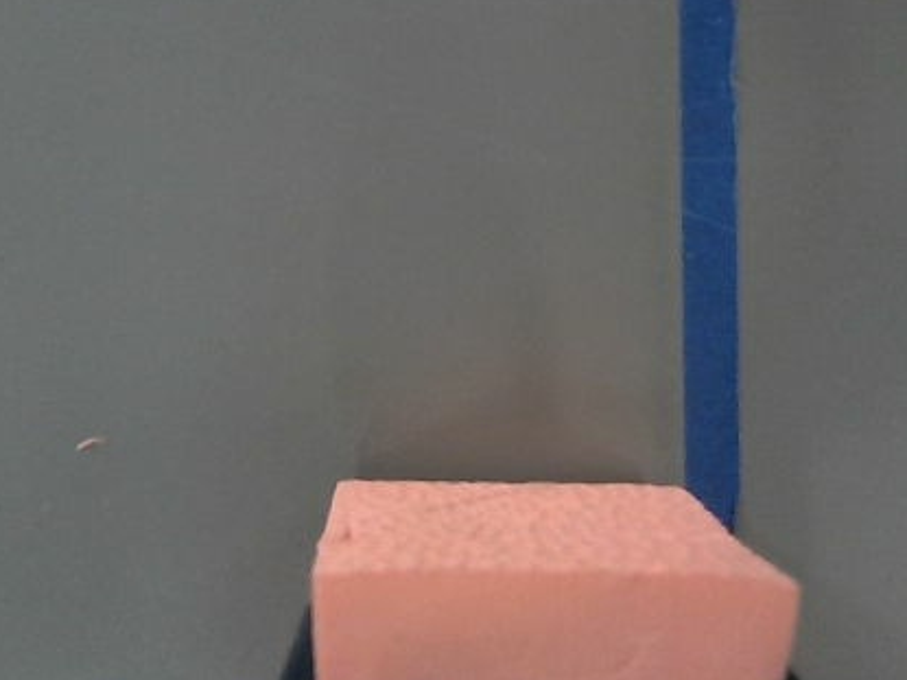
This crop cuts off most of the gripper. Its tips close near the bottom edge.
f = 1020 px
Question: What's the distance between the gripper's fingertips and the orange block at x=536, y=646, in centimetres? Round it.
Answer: About 4 centimetres

